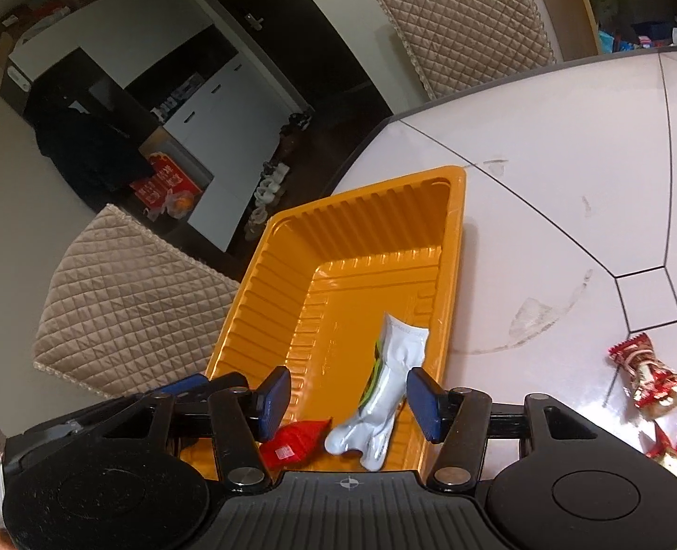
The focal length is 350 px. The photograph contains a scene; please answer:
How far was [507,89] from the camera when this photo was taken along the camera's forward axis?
15.31 inches

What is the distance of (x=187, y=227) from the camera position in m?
1.93

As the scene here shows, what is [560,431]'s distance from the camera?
7.0cm

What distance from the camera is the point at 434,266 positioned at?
29.8 centimetres

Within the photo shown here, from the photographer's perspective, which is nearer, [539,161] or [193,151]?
[539,161]

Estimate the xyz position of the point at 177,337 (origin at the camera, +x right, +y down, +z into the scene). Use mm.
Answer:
(-396, 148, 791)

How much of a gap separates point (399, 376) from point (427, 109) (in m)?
0.40

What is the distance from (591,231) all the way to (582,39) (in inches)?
34.49

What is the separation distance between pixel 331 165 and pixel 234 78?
114.7 cm

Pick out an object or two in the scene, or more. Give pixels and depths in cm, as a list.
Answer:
- orange tray [457,246]: 21.4 cm
- bench [561,176]: 27.0 cm
- white packet [387,388]: 23.0 cm

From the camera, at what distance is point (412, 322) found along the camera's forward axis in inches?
10.99

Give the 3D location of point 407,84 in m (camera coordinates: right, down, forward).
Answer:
(0.261, -0.741, 1.202)

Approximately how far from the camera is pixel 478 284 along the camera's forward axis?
265 millimetres

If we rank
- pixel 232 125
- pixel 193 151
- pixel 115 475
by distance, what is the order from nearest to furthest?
pixel 115 475, pixel 193 151, pixel 232 125

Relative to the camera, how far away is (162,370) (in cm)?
74.9

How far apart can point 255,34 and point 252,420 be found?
3191mm

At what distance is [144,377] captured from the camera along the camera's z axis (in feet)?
2.34

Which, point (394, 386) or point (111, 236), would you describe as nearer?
point (394, 386)
